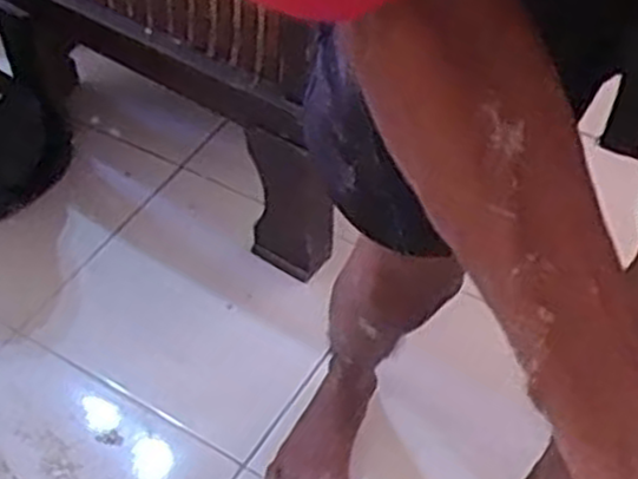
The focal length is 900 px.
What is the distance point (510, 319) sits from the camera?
35.4 centimetres

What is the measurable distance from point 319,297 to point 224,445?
0.264m

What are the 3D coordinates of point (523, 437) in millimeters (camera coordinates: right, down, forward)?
(243, 237, 1100)

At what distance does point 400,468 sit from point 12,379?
546 mm

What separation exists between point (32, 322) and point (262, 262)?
1.158 feet

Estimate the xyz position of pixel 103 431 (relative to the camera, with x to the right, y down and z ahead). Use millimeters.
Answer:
(-286, 254, 1169)

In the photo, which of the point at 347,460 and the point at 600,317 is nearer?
the point at 600,317

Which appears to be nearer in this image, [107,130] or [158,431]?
[158,431]

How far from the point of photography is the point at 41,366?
1251 millimetres

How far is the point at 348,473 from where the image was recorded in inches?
43.09

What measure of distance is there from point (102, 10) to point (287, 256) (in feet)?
1.382

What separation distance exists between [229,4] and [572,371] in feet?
2.782

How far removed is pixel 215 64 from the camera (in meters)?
1.143

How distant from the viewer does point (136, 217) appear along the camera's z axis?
1.426 metres

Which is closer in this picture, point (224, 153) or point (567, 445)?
point (567, 445)

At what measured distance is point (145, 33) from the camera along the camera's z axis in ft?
3.909

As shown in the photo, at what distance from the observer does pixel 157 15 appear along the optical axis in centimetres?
116.3

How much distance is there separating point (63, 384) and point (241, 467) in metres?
0.294

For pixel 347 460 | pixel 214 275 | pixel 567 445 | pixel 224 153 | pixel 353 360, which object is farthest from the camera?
pixel 224 153

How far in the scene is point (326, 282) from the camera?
131.9 cm

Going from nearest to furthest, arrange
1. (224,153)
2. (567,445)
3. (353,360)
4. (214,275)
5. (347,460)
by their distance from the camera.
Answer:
(567,445), (353,360), (347,460), (214,275), (224,153)

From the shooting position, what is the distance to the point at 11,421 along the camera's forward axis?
1170 mm

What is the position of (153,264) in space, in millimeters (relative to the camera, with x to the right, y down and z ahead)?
(-249, 38, 1348)
